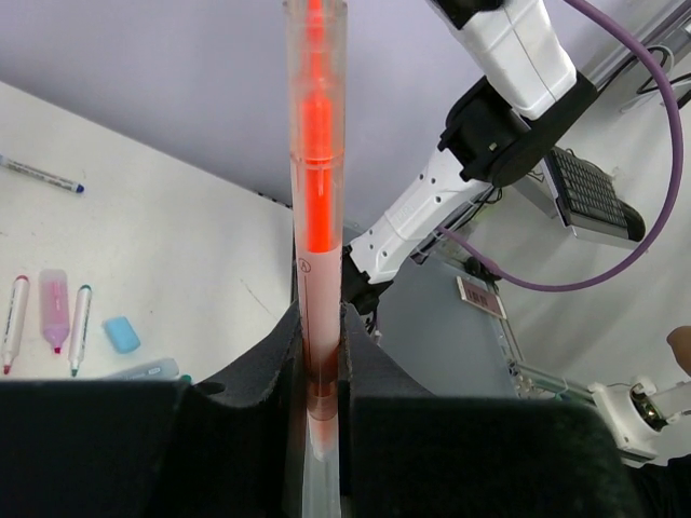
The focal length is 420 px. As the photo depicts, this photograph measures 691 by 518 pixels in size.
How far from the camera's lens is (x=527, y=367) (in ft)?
3.014

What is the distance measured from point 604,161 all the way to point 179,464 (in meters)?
1.128

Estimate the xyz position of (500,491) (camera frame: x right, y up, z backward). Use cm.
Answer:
(1.1, -1.7, -3.1)

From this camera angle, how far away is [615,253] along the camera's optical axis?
1199mm

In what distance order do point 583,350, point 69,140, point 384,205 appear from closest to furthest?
1. point 69,140
2. point 384,205
3. point 583,350

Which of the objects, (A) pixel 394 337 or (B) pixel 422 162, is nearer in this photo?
(A) pixel 394 337

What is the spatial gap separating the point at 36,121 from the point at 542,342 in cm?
154.7

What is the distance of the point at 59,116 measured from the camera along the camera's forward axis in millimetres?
637

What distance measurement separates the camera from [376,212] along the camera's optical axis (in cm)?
91.0

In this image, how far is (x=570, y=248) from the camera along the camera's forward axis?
1.171 meters

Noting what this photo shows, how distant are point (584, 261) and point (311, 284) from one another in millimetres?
1321

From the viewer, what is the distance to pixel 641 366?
5.515 ft

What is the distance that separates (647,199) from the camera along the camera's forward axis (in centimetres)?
105.5

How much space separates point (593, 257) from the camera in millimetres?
1206

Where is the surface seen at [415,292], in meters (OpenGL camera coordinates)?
(0.148, -0.065, -0.883)

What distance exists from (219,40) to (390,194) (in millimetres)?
422

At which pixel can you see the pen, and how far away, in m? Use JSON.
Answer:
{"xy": [320, 216], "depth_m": 0.085}

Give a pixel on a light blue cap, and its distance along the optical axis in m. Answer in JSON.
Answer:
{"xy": [121, 335], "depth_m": 0.475}

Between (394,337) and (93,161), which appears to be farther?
(394,337)
